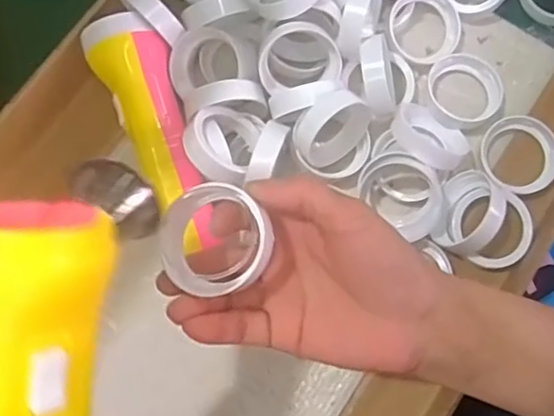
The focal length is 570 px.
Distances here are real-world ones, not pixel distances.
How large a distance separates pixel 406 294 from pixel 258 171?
12.8cm

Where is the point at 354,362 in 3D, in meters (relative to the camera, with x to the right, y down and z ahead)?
(0.041, 0.077, 0.294)

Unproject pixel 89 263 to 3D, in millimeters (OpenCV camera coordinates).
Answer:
(-63, 18, 213)

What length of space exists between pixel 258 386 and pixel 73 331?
0.198 metres

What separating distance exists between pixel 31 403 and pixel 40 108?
0.825ft

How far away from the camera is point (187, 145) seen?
1.181ft

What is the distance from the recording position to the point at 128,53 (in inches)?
14.93

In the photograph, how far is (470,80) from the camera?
1.309 feet

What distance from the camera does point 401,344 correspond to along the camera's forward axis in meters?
0.284

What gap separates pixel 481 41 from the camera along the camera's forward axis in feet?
1.319

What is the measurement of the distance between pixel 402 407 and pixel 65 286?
0.796ft

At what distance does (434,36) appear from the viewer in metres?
0.406

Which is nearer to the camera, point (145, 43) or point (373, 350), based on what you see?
point (373, 350)

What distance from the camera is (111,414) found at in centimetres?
40.3

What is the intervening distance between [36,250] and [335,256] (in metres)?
0.137

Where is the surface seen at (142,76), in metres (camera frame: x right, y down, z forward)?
(-0.084, -0.086, 0.380)

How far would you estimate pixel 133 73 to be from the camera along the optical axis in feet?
1.247

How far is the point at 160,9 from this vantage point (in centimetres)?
38.0
